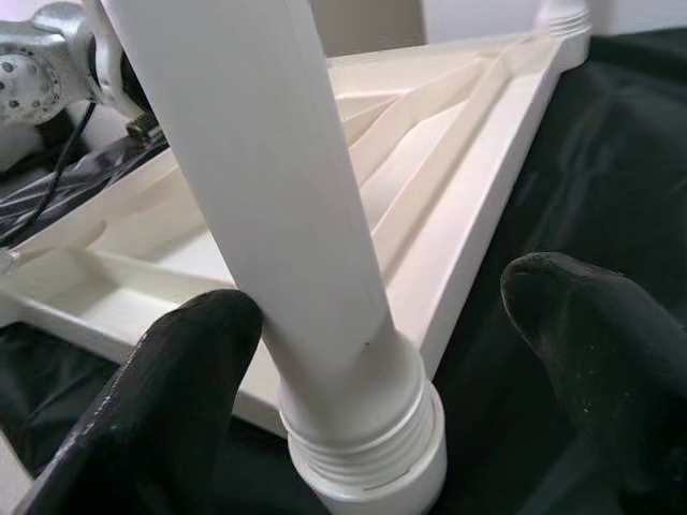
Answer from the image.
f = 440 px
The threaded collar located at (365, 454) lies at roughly 10.7 cm from the camera.
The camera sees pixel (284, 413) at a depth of 11.5 cm.
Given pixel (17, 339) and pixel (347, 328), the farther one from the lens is pixel (17, 339).
